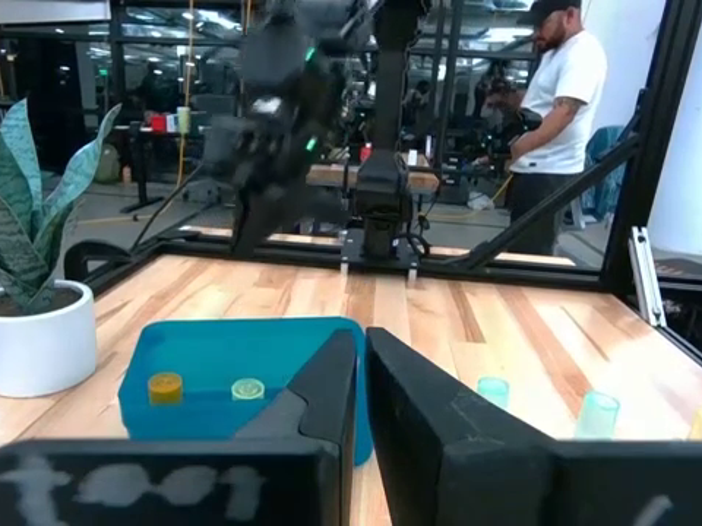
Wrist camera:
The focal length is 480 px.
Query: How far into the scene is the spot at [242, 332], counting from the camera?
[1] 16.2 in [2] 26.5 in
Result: 1
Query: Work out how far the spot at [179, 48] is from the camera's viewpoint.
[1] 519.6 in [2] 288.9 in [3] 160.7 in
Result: 3
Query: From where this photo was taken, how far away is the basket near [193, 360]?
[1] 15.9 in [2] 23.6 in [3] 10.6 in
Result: 1
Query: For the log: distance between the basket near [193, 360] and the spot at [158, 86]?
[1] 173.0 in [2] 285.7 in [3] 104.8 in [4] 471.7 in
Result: 1
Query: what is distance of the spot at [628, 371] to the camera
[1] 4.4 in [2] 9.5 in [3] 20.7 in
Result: 3
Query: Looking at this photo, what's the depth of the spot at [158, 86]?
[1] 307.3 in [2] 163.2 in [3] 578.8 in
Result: 2
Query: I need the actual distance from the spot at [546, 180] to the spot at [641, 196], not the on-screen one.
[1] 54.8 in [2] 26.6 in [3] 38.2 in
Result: 1
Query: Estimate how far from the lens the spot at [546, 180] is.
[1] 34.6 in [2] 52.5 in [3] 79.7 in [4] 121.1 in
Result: 3
